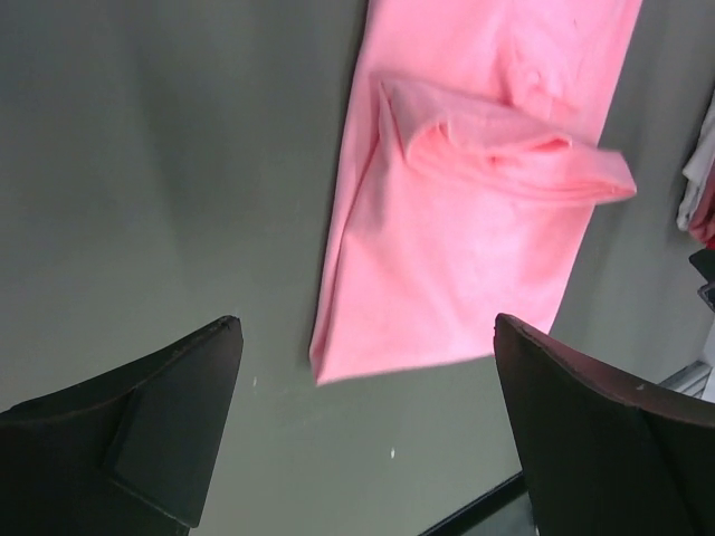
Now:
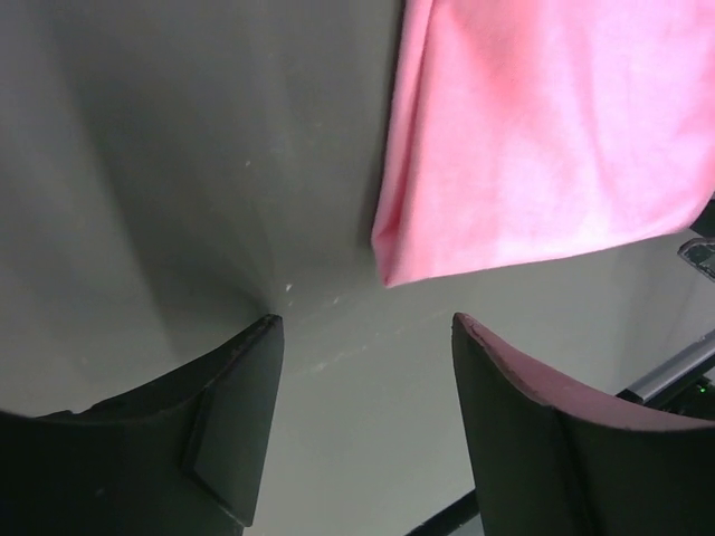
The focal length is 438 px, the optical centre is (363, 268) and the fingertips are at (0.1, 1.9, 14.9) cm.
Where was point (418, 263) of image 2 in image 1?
[338, 367]
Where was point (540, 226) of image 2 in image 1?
[421, 345]
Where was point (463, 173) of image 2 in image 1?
[365, 316]
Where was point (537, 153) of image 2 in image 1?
[412, 304]
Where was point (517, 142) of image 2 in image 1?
[399, 299]
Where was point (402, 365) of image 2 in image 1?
[333, 438]
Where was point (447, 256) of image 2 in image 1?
[357, 363]
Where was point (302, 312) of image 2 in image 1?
[262, 398]
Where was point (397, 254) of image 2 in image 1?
[324, 360]
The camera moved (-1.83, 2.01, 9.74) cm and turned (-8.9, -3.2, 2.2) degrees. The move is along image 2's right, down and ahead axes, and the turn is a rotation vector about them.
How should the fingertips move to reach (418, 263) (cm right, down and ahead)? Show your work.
Same point in image 1: (338, 367)
Lens distortion: small
Without the rotation = (338, 367) rotated by (8.9, 3.2, -2.2) degrees = (365, 298)
Shift in x = 365 − 418 = -53 px
Pixels from centre = 365 − 363 = 2 px
Depth = (focal length × move right − pixels from centre × move ahead) / shift = (438 × (-1.83) − 2 × 9.74) / (-53) = (-801.54 − 19.48) / (-53) = -821.02 / (-53) = 15.5 cm
Right of the camera = (x − centre x) × depth / focal length = (418 − 363) × 15.5 / 438 = 1.9 cm
Down from the camera = (y − centre y) × depth / focal length = (263 − 268) × 15.5 / 438 = -0.2 cm
Offset = (right, down, depth) − fingertips = (1.9, -0.2, 15.5) − (0.1, 1.9, 14.9) = (1.8, -2.1, 0.6) cm
If I closed now, would that point be between the fingertips? no
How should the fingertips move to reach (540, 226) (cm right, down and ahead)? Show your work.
Same point in image 1: (421, 345)
Lens distortion: small
Without the rotation = (421, 345) rotated by (8.9, 3.2, -2.2) degrees = (447, 274)
Shift in x = 447 − 540 = -93 px
Pixels from centre = 447 − 363 = 84 px
Depth = (focal length × move right − pixels from centre × move ahead) / shift = (438 × (-1.83) − 84 × 9.74) / (-93) = (-801.54 − 818.16) / (-93) = -1619.7 / (-93) = 17.4 cm
Right of the camera = (x − centre x) × depth / focal length = (540 − 363) × 17.4 / 438 = 7.0 cm
Down from the camera = (y − centre y) × depth / focal length = (226 − 268) × 17.4 / 438 = -1.7 cm
Offset = (right, down, depth) − fingertips = (7.0, -1.7, 17.4) − (0.1, 1.9, 14.9) = (6.9, -3.6, 2.5) cm
If I closed now, would that point be between the fingertips? no
